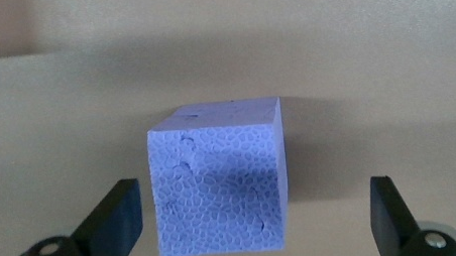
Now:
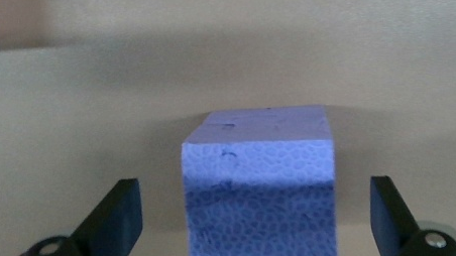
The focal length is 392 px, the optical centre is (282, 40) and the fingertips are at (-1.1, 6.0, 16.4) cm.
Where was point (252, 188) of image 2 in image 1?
[207, 167]
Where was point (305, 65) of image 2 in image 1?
[262, 61]
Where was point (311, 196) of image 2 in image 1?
[257, 171]
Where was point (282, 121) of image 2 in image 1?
[239, 111]
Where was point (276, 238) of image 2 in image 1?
[229, 208]
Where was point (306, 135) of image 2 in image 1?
[253, 121]
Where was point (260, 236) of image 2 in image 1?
[216, 207]
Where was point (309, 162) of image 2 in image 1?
[254, 143]
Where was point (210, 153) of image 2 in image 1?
[171, 139]
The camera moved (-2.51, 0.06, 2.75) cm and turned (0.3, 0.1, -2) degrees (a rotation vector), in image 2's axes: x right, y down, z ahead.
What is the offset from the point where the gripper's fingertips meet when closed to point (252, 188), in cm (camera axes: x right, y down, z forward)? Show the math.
In image 1: (207, 167)
Lens distortion: small
Without the rotation = (207, 167) rotated by (-0.3, -0.1, 2) degrees = (202, 167)
Parallax in x = 202 - 252 = -50 px
Pixels from centre = 202 - 282 = -80 px
Depth = (focal length × move right - pixels from centre × move ahead) / parallax = (392 × (-2.51) - (-80) × 2.75) / (-50) = (-983.92 - (-220)) / (-50) = -763.92 / (-50) = 15.3 cm
Right of the camera = (x - centre x) × depth / focal length = (252 - 282) × 15.3 / 392 = -1.2 cm
Down from the camera = (y - centre y) × depth / focal length = (188 - 40) × 15.3 / 392 = 5.8 cm
From the fingertips = (right, down, depth) - fingertips = (-1.2, 5.8, 15.3) - (-1.1, 6.0, 16.4) = (-0.1, -0.2, -1.1) cm
Between the fingers? yes
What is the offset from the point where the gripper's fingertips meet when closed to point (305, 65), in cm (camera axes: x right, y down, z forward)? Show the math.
In image 1: (262, 61)
Lens distortion: small
Without the rotation = (262, 61) rotated by (-0.3, -0.1, 2) degrees = (261, 62)
Parallax in x = 261 - 305 = -44 px
Pixels from centre = 261 - 282 = -21 px
Depth = (focal length × move right - pixels from centre × move ahead) / parallax = (392 × (-2.51) - (-21) × 2.75) / (-44) = (-983.92 - (-57.75)) / (-44) = -926.17 / (-44) = 21.0 cm
Right of the camera = (x - centre x) × depth / focal length = (305 - 282) × 21.0 / 392 = 1.2 cm
Down from the camera = (y - centre y) × depth / focal length = (65 - 40) × 21.0 / 392 = 1.3 cm
From the fingertips = (right, down, depth) - fingertips = (1.2, 1.3, 21.0) - (-1.1, 6.0, 16.4) = (2.3, -4.7, 4.6) cm
Between the fingers? no
